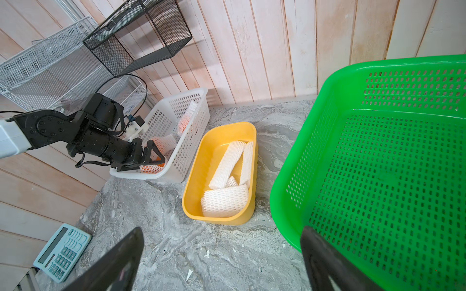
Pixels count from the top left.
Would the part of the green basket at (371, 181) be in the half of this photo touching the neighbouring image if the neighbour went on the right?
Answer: yes
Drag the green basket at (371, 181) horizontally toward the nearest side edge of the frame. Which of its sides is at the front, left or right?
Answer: right
